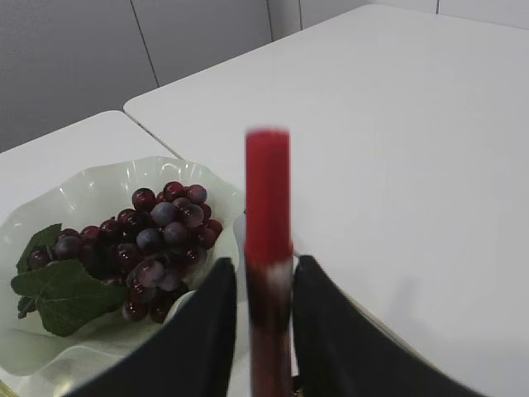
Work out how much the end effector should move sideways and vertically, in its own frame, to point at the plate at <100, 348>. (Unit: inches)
left 3.9 / down 4.9
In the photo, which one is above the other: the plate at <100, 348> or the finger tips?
the finger tips
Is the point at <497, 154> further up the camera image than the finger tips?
yes
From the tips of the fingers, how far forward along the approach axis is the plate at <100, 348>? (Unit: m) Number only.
0.090
